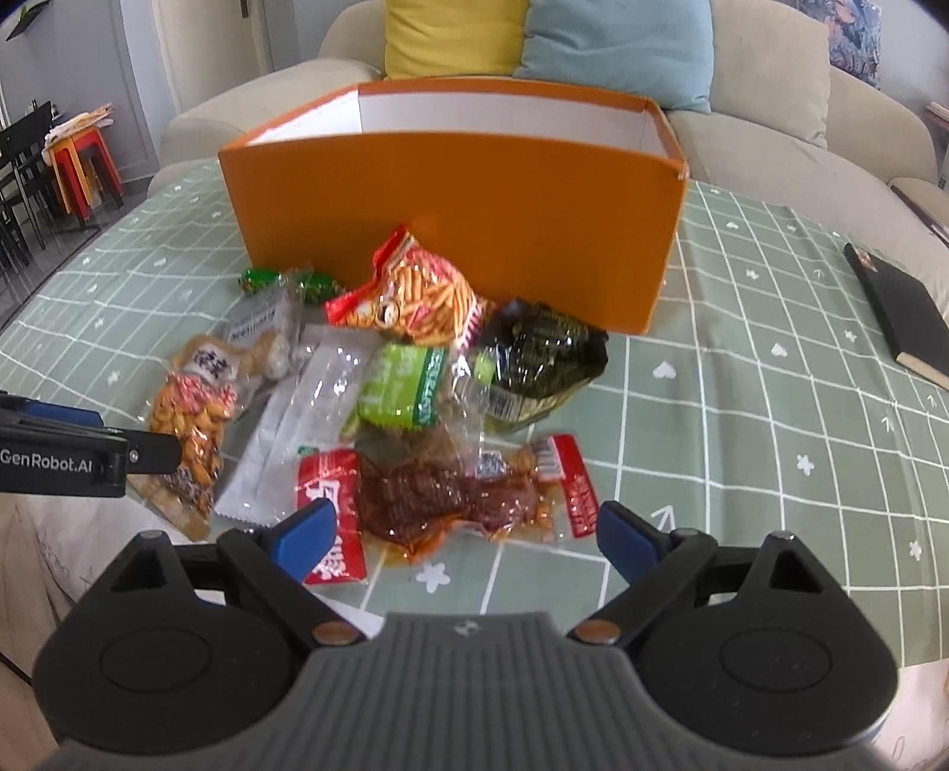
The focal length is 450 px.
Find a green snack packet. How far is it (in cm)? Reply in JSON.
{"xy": [400, 389], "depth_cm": 18.2}
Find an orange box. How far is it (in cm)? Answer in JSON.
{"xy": [551, 191], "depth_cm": 20.8}
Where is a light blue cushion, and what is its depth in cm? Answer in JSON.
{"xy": [634, 46], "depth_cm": 65.3}
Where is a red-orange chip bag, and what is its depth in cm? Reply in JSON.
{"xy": [416, 298], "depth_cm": 21.0}
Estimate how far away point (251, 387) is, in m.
0.21
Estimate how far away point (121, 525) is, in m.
0.18
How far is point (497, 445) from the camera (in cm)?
20.8
